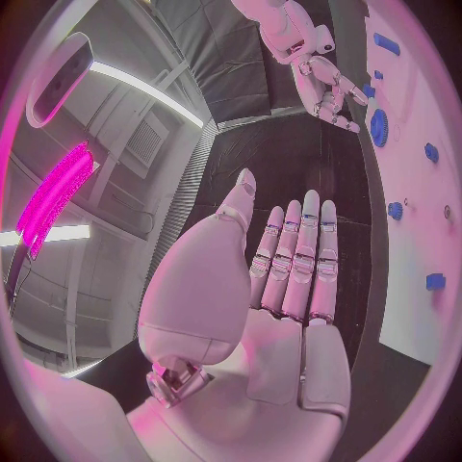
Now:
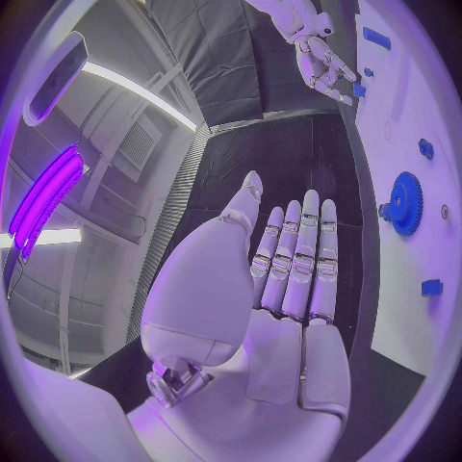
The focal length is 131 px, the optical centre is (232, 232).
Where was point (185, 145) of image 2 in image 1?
[192, 142]
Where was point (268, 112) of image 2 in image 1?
[275, 108]
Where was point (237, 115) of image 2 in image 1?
[244, 112]
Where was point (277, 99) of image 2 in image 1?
[285, 95]
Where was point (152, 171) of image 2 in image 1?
[160, 168]
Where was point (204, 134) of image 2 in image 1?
[211, 130]
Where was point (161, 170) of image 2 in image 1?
[168, 167]
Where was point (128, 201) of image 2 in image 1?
[136, 198]
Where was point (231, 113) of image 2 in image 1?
[238, 109]
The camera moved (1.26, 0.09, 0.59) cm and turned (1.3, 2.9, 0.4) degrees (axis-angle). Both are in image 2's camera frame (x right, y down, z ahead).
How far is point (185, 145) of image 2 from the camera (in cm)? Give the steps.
In image 1: (192, 142)
Lens distortion: too large to triangulate
Depth ~ 190.0 cm
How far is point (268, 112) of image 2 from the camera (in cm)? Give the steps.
In image 1: (275, 108)
Lens distortion: too large to triangulate
Depth ~ 106.2 cm
